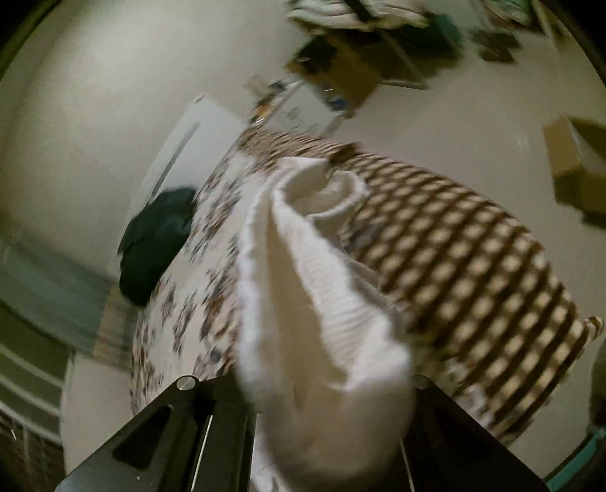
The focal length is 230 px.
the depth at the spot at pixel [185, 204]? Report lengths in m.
1.04 m.
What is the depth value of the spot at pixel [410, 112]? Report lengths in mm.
About 844 mm from the camera.
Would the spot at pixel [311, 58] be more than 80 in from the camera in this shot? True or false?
False.
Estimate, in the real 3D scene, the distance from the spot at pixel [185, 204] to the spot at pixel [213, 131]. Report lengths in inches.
About 23 in apart.
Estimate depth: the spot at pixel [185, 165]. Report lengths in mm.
The depth is 1312 mm.
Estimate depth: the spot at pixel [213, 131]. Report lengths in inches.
The camera is 49 in from the spot at pixel [213, 131].
